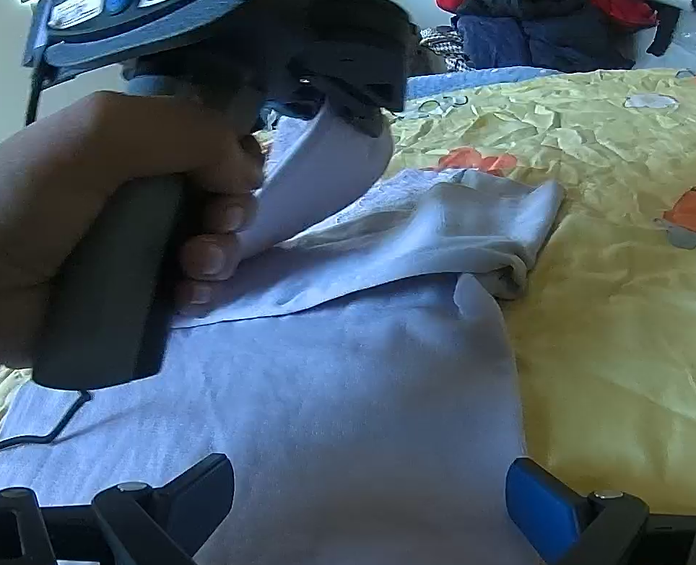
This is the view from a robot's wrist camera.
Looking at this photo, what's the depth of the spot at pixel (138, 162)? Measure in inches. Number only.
5.2
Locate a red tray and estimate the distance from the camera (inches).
red tray not found
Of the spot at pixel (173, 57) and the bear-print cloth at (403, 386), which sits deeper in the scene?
not visible
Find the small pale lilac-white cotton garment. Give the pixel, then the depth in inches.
(355, 403), 8.4 inches
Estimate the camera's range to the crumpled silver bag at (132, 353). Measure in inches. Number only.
not found
